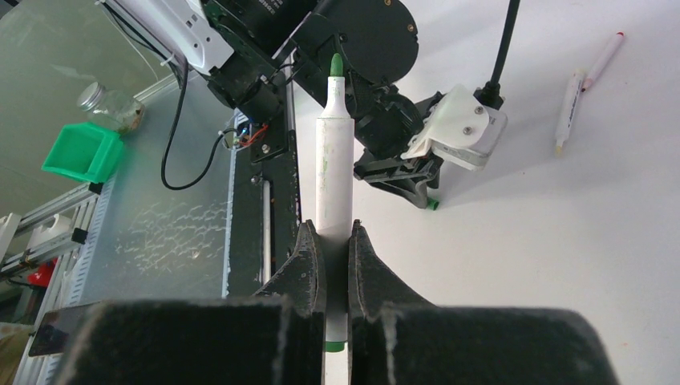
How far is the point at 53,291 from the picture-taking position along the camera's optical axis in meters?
0.67

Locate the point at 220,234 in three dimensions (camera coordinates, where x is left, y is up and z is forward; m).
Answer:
(0.187, -0.064, 0.529)

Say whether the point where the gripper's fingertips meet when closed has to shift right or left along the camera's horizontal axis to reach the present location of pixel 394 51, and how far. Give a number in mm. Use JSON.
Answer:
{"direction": "right", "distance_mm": 34}

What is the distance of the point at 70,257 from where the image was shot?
69.3 cm

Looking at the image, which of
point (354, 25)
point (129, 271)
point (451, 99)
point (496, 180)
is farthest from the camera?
point (129, 271)

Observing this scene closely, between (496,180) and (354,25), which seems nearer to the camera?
(354,25)

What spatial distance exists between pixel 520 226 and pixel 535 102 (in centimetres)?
15.9

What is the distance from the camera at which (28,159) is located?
139.2 cm

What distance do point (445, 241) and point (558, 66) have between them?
0.26m

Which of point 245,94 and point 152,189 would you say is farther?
point 152,189

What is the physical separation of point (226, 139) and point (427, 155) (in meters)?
0.46

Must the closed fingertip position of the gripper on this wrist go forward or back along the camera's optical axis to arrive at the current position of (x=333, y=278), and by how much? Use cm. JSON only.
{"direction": "back", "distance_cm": 6.1}

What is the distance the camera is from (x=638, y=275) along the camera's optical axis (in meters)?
0.29

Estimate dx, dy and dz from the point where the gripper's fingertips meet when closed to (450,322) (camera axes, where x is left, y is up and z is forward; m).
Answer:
(-0.012, 0.004, -0.116)

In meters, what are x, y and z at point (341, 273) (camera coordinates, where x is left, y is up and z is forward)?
(0.000, -0.022, 0.093)

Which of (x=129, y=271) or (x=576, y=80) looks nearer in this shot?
(x=576, y=80)

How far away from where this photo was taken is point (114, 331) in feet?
0.11

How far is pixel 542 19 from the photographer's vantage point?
45.5cm

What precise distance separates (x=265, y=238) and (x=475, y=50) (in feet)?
1.30

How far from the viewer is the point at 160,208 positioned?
634 millimetres

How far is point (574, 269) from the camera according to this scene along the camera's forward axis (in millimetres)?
310

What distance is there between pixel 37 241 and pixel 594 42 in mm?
1101

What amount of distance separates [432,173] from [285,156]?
1.030 feet

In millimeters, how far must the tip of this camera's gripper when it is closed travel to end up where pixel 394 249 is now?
259

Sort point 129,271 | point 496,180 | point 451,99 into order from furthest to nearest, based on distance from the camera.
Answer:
1. point 129,271
2. point 496,180
3. point 451,99

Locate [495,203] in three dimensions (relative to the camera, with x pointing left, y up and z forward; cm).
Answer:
(-16.3, -1.1, 37.0)

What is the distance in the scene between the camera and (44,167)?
2.559ft
